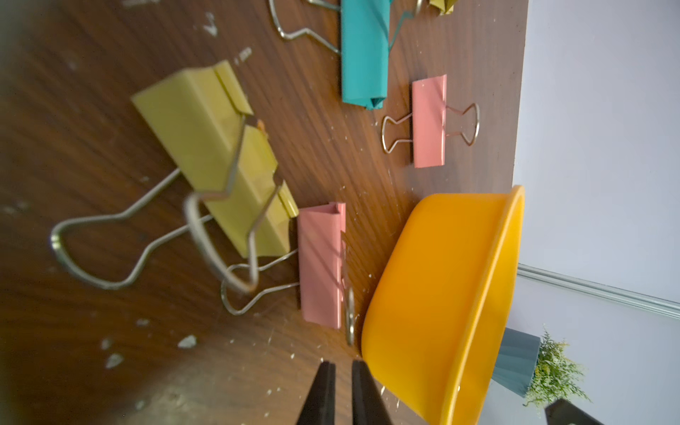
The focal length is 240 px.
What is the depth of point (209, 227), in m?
0.08
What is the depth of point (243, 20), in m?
0.08
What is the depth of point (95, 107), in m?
0.06
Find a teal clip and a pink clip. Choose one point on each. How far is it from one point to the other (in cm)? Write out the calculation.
Teal clip: at (364, 15), depth ≈ 9.9 cm
Pink clip: at (319, 220), depth ≈ 10.1 cm
Gap across the image ≈ 8.2 cm
Depth gap = 10.1 − 9.9 = 0.2 cm
Total distance = √(gap across the image² + depth gap²) = √(8.2² + 0.2²) = 8.2 cm
